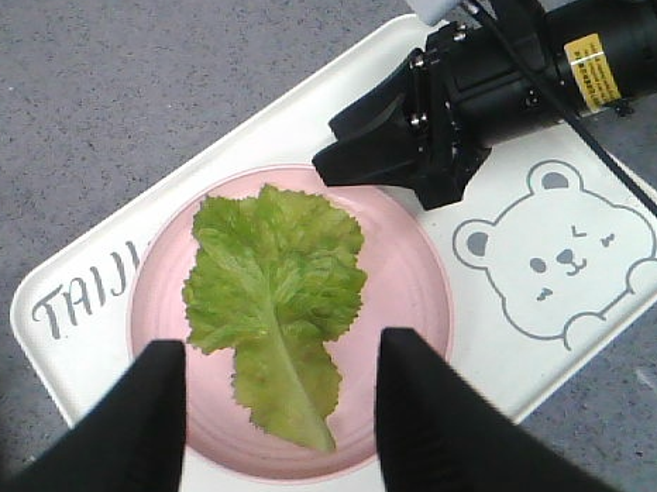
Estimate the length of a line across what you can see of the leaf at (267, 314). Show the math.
Real span ≈ 14.0 cm
Edge pixels: (250, 409), (290, 190)
Span in pixels = √((290 − 250)² + (409 − 190)²) = 223 px
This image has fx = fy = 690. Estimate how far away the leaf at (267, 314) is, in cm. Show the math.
Depth = focal length × real span ÷ span in pixels = 690 × 14.0 ÷ 223 = 43.3 cm
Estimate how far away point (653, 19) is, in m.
0.304
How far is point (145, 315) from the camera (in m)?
0.420
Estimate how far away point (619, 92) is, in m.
0.321
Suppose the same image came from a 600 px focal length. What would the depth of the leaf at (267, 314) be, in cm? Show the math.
Depth = focal length × real span ÷ span in pixels = 600 × 14.0 ÷ 223 = 37.7 cm
